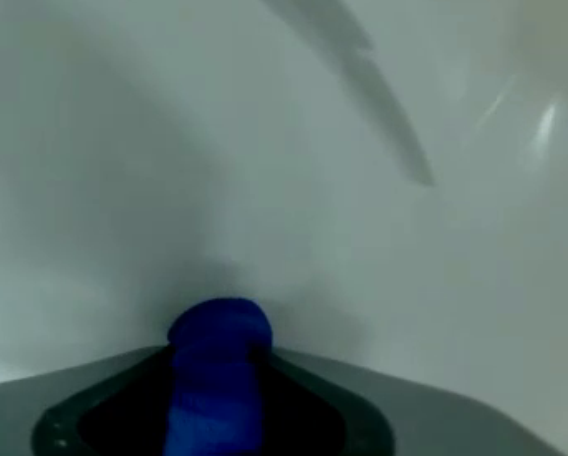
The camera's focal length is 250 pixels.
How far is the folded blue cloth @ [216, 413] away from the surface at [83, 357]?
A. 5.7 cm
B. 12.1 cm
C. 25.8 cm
A. 5.7 cm

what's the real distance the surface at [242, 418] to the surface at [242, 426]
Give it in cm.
0.4 cm

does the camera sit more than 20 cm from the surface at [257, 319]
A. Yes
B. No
B. No

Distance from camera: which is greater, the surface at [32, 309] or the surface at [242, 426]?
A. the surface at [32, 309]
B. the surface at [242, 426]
B. the surface at [242, 426]

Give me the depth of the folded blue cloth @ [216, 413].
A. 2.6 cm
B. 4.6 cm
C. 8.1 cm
C. 8.1 cm

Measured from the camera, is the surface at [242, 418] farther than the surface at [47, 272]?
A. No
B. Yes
B. Yes

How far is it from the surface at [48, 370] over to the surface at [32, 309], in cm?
2.9 cm

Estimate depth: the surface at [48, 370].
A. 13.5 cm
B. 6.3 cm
B. 6.3 cm

